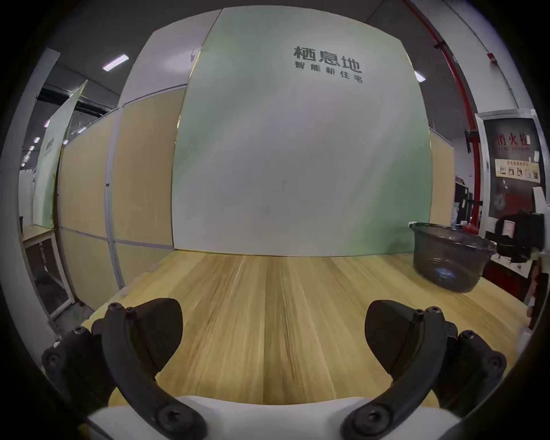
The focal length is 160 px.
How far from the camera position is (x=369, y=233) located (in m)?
0.562

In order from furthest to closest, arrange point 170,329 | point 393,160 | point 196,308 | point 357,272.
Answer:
point 393,160 > point 357,272 > point 196,308 > point 170,329

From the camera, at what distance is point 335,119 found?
49.1cm

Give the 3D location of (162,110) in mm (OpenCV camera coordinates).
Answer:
(-448, -438, 448)

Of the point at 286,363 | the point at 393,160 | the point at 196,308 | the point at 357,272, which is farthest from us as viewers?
the point at 393,160

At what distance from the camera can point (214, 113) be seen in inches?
18.37

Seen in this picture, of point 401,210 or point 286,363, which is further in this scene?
point 401,210

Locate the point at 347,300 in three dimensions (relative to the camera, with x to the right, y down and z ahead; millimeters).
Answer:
(162, 179, 317)

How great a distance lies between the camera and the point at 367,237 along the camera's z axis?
564 millimetres

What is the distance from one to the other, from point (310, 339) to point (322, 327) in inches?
1.52

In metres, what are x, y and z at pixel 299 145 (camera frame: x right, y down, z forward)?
(0.081, -0.248, 0.502)

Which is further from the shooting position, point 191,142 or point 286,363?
point 191,142

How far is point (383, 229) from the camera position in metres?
0.563

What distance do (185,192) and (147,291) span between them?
347 mm

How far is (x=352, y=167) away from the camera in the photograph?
0.521 meters

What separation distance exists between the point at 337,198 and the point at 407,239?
0.415 metres

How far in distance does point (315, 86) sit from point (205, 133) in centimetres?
44.0

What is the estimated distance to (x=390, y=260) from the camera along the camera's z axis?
0.517m

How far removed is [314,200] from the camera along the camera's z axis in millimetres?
533

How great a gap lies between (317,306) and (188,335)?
0.253 metres

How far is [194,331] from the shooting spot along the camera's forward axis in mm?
210

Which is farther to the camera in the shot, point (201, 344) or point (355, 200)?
point (355, 200)

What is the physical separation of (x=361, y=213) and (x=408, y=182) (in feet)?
0.943
